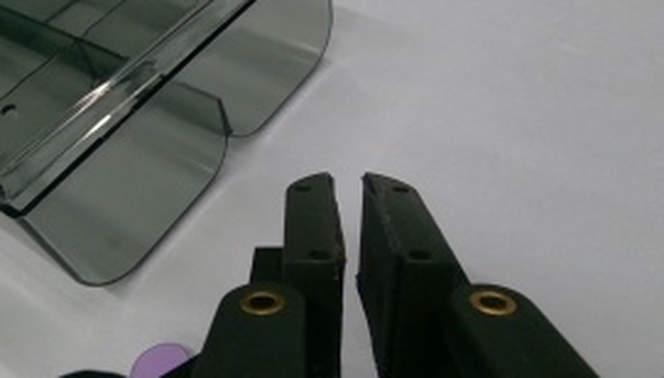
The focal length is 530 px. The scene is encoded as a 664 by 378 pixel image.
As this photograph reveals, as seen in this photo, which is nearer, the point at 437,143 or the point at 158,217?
the point at 158,217

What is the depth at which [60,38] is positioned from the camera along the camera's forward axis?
0.567 feet

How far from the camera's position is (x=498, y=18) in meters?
0.204

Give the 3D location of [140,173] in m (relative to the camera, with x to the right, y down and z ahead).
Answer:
(-0.048, -0.004, 0.131)

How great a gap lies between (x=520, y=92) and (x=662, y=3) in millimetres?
73

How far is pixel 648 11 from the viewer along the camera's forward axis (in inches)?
7.89

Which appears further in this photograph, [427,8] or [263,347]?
[427,8]

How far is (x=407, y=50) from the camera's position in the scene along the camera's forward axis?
0.643 feet

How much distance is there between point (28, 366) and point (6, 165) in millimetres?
58

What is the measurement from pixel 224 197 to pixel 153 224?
0.024 metres

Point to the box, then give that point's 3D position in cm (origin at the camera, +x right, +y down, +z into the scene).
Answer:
[275, 42], at (-1.7, -4.4, 16.0)

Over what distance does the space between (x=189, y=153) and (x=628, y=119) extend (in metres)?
0.134

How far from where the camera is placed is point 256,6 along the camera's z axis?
0.473 ft

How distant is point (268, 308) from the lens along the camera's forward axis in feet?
0.213

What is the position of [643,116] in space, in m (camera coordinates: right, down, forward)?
(0.096, -0.022, 0.170)

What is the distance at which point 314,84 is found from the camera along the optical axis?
0.189 m

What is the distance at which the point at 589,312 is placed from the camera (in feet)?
0.435

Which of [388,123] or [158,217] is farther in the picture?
[388,123]
